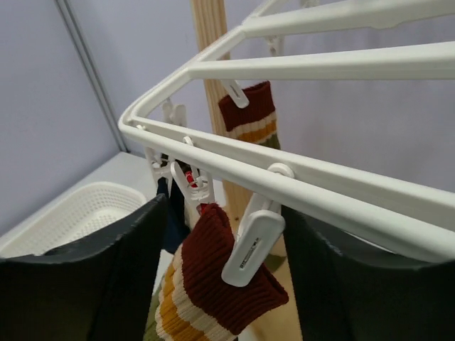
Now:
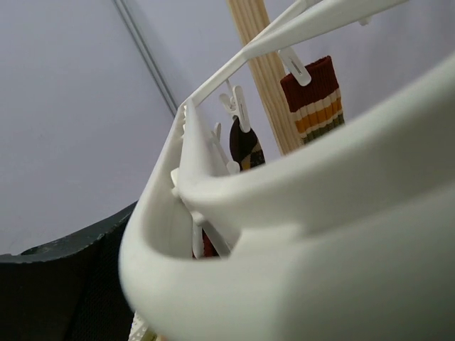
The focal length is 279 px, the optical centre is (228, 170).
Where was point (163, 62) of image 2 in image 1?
[81, 12]
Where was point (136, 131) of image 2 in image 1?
[41, 86]
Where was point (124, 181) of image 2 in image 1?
[22, 144]
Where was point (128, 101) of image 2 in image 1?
[31, 48]
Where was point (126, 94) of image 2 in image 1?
[29, 39]
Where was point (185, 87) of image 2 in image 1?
[107, 47]
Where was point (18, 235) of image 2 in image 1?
out of view
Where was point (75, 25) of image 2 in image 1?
out of view
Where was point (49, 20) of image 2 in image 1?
out of view
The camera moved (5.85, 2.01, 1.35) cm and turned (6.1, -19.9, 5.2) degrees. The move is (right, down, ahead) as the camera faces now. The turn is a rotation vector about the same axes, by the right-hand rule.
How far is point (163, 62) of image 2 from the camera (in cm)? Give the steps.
Match in image 1: (81, 12)
Lens distortion: small
With the camera's turn undone = (81, 12) rotated by (-6.1, 19.9, -5.2) degrees = (183, 72)
Disparity in x = 183 - 163 = 20 px
Pixels from centre = 183 - 228 = -45 px
Depth = (focal length * move right - pixels from centre * move ahead) / disparity = (279 * 5.85 - (-45) * 1.35) / 20 = (1632.15 - (-60.75)) / 20 = 1692.9 / 20 = 84.6 cm
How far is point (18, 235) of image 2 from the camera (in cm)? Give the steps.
Match in image 1: out of view, so can't triangulate
Depth: about 72.2 cm
